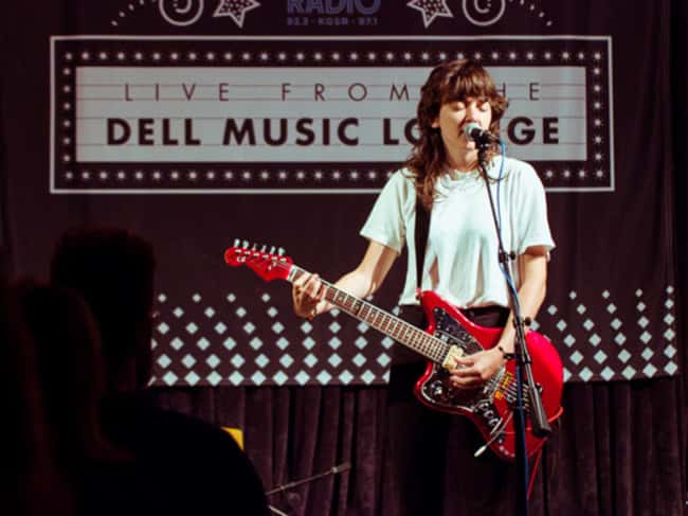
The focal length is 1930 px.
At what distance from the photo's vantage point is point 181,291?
847 centimetres

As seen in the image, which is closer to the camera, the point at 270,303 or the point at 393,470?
the point at 393,470

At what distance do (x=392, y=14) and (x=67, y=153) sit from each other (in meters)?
1.59

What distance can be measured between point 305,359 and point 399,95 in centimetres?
126

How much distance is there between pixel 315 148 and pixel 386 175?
0.34 m

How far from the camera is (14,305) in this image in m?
1.94

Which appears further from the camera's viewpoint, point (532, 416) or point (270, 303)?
point (270, 303)

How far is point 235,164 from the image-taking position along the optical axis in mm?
8639

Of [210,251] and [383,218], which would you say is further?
[210,251]

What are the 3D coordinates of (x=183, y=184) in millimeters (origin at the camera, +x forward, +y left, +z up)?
(8608, 716, 326)

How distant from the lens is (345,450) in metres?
8.60

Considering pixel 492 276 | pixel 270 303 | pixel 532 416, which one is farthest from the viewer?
pixel 270 303

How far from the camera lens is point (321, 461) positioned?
8.58 meters

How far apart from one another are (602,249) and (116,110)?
2.25 meters

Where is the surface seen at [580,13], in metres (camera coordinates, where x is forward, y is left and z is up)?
(8.76, -1.07, 1.11)

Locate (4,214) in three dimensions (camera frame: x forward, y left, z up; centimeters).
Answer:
(849, 149, 19)

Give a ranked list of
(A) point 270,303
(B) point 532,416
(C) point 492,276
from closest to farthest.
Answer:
1. (B) point 532,416
2. (C) point 492,276
3. (A) point 270,303

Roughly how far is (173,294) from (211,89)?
947 mm

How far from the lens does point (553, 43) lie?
8.72 m

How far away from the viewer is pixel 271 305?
8453mm

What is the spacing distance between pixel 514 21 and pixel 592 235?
1.04 m

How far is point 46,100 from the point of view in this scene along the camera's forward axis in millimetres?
8616

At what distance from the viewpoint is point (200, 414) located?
8.59 meters
